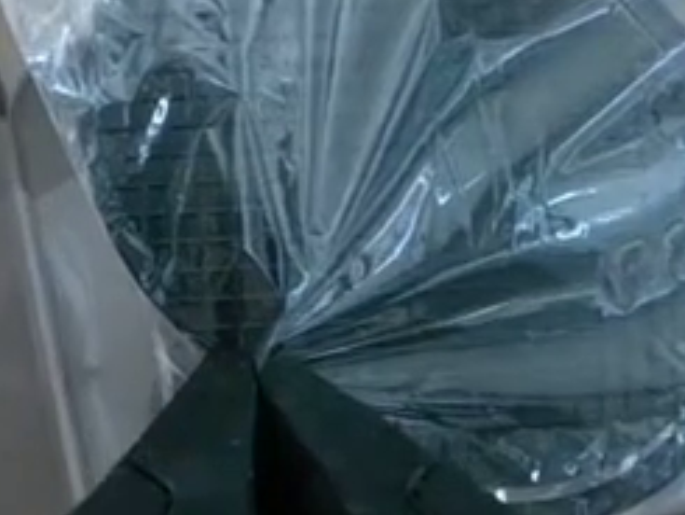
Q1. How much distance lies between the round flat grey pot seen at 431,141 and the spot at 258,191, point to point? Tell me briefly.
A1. The distance is about 0.022m.

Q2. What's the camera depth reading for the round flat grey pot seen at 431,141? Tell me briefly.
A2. Roughly 0.113m from the viewpoint.

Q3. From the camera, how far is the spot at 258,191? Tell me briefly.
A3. About 0.107m from the camera.

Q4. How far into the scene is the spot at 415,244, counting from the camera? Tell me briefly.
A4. It's about 0.107m away.

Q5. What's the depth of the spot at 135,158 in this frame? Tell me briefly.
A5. I'd say 0.108m.

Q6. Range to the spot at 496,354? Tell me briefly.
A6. Approximately 0.108m.

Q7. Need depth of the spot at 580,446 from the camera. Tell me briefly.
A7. It's about 0.110m away.

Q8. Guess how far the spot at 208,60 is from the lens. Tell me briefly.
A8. Depth: 0.112m.

